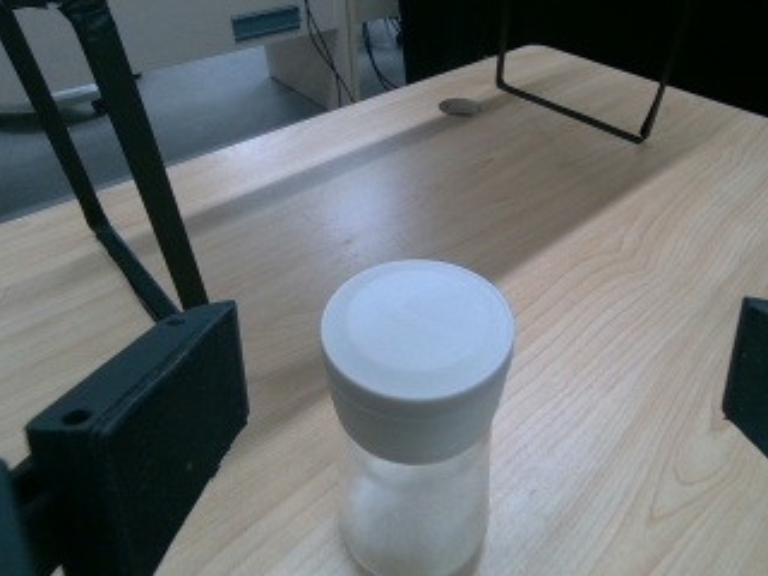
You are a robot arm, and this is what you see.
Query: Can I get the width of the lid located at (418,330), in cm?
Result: 6 cm
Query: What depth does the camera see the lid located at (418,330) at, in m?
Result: 0.17 m
